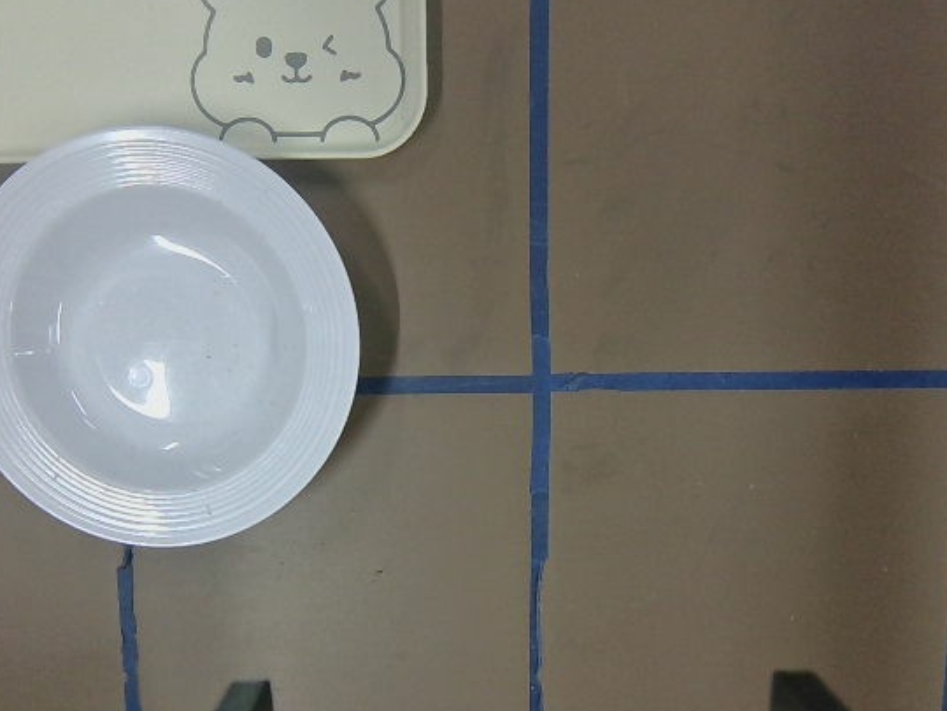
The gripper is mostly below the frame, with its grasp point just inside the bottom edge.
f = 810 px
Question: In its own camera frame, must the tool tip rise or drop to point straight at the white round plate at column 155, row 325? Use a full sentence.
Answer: For the jaws to point directly at the white round plate, the camera frame direction is up.

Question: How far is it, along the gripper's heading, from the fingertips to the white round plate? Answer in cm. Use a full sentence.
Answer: In the pointing direction, the distance still to close between the jaws and the white round plate is 30.5 cm.

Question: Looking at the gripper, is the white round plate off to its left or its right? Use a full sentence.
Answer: In this image, the white round plate sits on the gripper's left.

